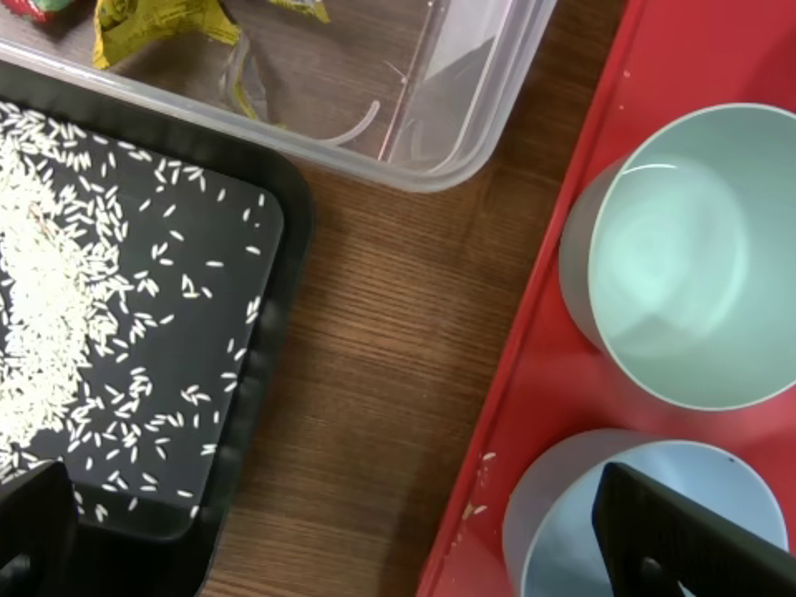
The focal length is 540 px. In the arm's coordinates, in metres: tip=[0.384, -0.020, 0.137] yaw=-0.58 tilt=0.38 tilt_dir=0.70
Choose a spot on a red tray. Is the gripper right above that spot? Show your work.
Red tray: pixel (705, 52)
Where the gripper would land: (299, 346)
Offset right in the picture: about 0.185 m
Offset up in the picture: about 0.136 m
Picture right, in the arm's axes = (cos(yaw), sin(yaw)) = (cos(-0.58), sin(-0.58)) = (0.836, -0.548)
Picture up, in the arm's axes = (-sin(yaw), cos(yaw)) = (0.548, 0.836)
Move = offset right * picture right + offset up * picture up = 0.185 * (0.836, -0.548) + 0.136 * (0.548, 0.836) = (0.229, 0.012) m
New position = tip + move = (0.384, -0.020) + (0.229, 0.012) = (0.613, -0.008) m
Distance to move = sqrt(0.229^2 + 0.012^2) = 0.229 m
Lined up (within 0.02 m)? 0.229 >= 0.02, so no
